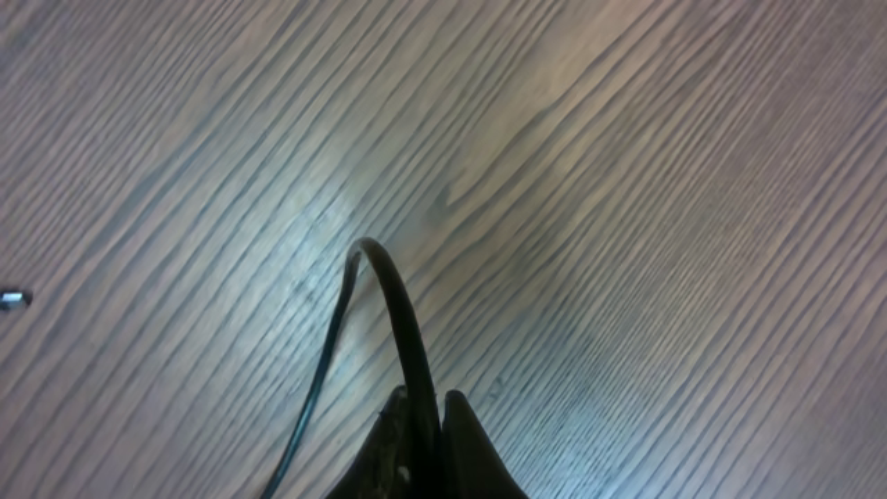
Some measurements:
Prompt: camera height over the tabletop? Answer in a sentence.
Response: The lens's height over the tabletop is 0.231 meters.

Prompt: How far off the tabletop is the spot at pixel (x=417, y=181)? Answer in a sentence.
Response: Measured up from the tabletop, the spot at pixel (x=417, y=181) is at 0.000 meters.

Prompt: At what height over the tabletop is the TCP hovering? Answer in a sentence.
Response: To bring its tips level with the tabletop, the hand must descend 0.137 meters.

